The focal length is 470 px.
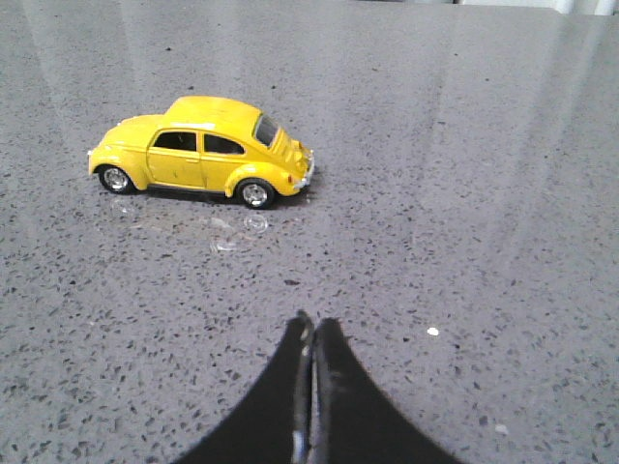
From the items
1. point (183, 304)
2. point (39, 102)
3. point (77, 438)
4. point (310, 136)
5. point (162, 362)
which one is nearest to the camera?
point (77, 438)

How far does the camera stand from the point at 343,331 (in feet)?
0.569

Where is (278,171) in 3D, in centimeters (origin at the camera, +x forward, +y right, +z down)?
(22.5, -1.7, -2.4)

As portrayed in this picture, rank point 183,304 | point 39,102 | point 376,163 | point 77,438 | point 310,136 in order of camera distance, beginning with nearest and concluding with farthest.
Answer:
1. point 77,438
2. point 183,304
3. point 376,163
4. point 310,136
5. point 39,102

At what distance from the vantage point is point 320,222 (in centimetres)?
22.6

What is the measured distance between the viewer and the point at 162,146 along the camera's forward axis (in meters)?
0.225

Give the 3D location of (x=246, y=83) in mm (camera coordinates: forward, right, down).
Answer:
(362, -51, -105)

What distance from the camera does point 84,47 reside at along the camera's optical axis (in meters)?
0.413

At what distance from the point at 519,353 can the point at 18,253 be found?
202 millimetres

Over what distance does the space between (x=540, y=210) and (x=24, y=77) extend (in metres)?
0.362

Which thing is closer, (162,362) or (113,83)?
(162,362)

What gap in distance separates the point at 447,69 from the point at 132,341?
34.0 centimetres

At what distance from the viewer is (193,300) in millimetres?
183

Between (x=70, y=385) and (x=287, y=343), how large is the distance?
9.5cm

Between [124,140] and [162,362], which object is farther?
[124,140]

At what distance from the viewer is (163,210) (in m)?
0.230

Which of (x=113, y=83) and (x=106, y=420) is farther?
(x=113, y=83)

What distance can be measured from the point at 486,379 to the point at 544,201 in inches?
4.84

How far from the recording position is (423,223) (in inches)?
8.93

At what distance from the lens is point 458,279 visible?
0.196m

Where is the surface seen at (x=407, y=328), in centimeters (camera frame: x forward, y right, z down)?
(17.5, 3.5, 3.9)

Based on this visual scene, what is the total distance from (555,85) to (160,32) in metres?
0.355

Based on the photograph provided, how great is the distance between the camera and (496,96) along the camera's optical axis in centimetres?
35.6
